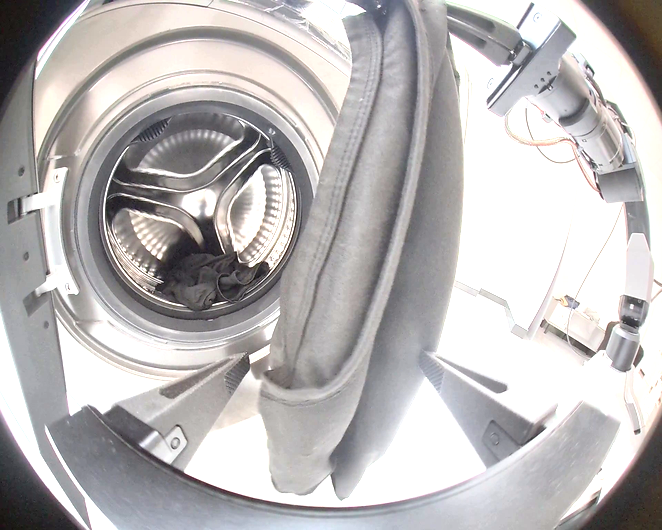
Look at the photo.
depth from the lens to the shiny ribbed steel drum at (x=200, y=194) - 0.347 m
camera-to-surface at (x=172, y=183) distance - 0.299 m
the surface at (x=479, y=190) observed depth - 1.626 m
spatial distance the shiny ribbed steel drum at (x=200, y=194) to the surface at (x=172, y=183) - 0.073 m
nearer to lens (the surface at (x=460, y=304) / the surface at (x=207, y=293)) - The surface at (x=207, y=293)
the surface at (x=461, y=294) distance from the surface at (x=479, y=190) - 1.246 m
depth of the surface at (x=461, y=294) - 1.748 m
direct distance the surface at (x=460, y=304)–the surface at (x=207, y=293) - 1.884 m
